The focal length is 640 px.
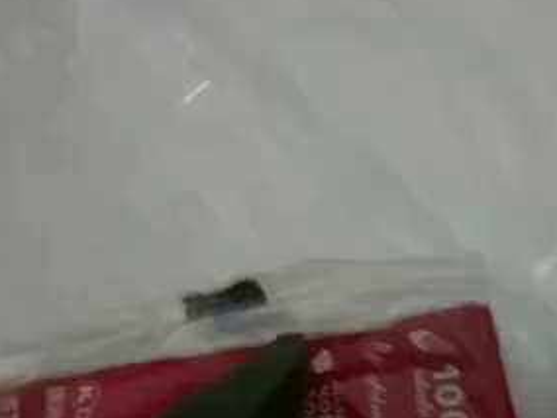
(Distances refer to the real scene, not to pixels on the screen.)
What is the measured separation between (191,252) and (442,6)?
0.07 m

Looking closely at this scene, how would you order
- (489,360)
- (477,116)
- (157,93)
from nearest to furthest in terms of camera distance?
(489,360), (477,116), (157,93)

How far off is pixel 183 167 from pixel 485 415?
0.07 m

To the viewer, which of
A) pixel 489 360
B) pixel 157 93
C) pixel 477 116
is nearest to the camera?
pixel 489 360

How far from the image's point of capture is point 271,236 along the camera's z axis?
116 millimetres

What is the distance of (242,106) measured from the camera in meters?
0.13

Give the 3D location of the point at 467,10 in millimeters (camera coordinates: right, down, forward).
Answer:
(37, -38, 121)

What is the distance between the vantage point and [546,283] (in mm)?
98

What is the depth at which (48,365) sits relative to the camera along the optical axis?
12.0 centimetres

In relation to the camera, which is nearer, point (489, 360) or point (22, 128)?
point (489, 360)

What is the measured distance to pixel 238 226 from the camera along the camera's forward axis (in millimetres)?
119

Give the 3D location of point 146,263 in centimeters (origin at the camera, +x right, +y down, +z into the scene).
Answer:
(-2.4, 1.0, 12.2)

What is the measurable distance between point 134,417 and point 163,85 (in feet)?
0.22

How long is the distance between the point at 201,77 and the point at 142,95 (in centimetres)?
1.3

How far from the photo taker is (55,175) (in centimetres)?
13.6

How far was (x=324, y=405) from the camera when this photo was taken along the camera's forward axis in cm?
9.6

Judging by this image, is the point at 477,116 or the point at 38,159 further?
the point at 38,159

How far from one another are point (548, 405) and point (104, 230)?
0.09 m

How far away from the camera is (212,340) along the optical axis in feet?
0.37

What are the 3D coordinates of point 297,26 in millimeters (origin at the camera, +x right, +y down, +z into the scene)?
(4, -37, 132)

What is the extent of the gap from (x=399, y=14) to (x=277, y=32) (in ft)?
0.08

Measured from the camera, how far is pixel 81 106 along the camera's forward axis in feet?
0.46
